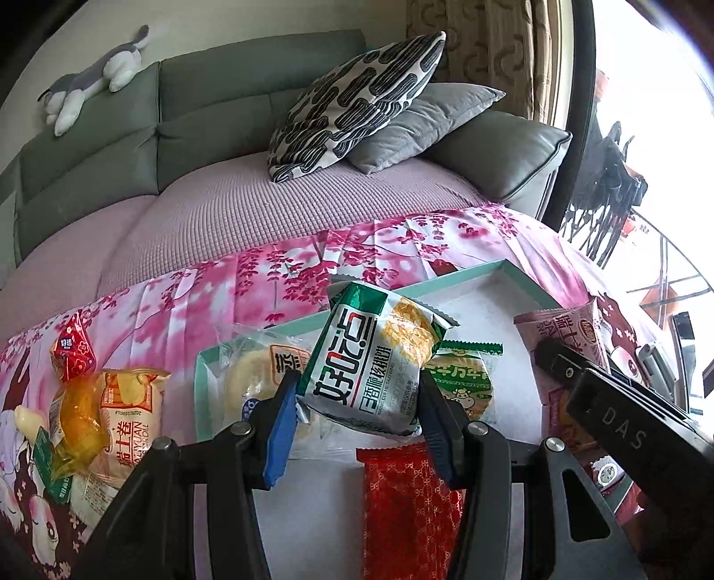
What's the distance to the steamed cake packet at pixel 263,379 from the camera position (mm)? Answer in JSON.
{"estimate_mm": 130}
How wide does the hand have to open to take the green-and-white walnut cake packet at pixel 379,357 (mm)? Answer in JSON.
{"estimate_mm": 46}
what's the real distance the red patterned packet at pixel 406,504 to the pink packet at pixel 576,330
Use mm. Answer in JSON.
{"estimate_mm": 136}
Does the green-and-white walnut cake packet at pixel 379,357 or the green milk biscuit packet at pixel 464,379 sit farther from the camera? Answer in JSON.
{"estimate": "green milk biscuit packet"}
